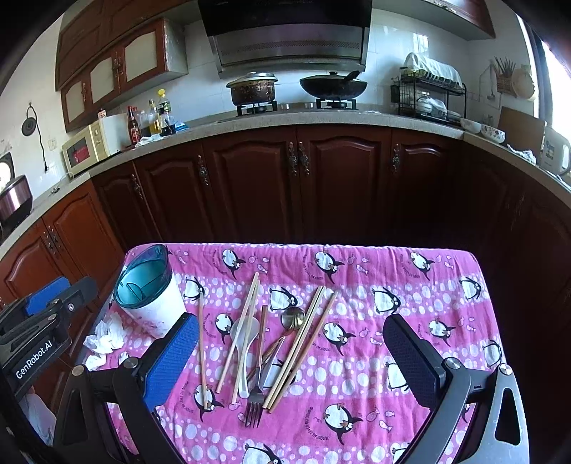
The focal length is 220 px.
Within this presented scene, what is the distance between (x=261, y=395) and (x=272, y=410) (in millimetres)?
30

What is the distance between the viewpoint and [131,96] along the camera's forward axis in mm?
954

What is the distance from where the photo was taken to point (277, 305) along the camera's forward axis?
15.44 inches

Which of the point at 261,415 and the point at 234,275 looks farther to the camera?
the point at 234,275

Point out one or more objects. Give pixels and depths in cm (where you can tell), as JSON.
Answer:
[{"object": "holder", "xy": [148, 291]}, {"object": "table", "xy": [410, 271], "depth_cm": 37.5}, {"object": "scattered chopsticks", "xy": [297, 344], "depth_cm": 32.2}]

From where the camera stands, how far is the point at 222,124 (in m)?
0.733

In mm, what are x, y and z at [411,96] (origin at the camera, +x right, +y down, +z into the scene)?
(719, -912, 883)

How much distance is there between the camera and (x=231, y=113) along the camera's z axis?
3.761 feet

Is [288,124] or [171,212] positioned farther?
[171,212]

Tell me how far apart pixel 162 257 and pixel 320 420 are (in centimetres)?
35.5

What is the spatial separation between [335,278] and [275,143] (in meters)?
0.646

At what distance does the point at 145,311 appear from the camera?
27.6 cm

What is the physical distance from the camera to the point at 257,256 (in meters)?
0.432

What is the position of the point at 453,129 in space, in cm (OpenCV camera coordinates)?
(74.0, -55.4, 65.3)

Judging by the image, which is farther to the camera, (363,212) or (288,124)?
(363,212)

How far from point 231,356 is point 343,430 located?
201mm

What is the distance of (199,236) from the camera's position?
1109mm

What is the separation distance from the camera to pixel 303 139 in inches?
30.99
